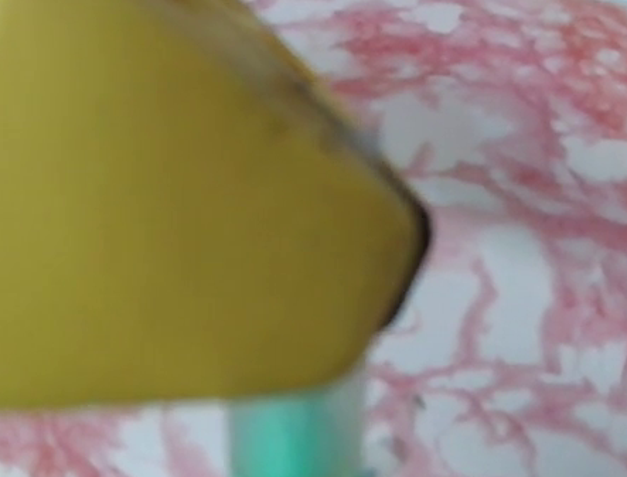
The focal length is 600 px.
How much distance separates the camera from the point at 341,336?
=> 4.3 centimetres.
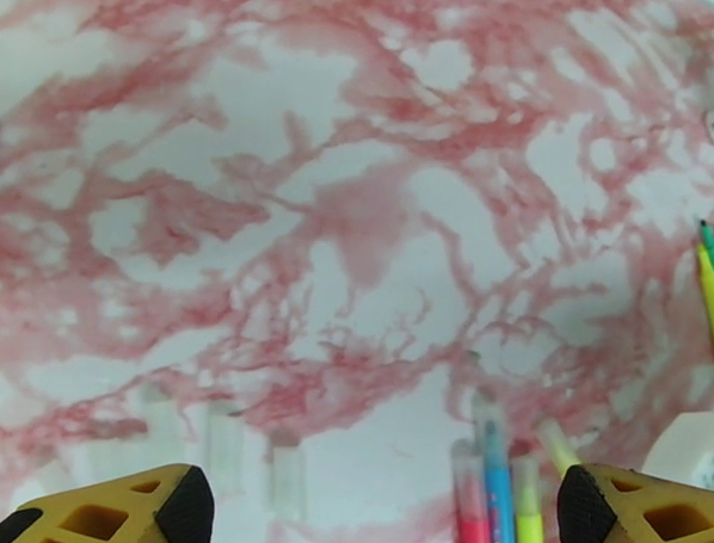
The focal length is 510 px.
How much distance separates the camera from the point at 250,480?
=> 22.0 centimetres.
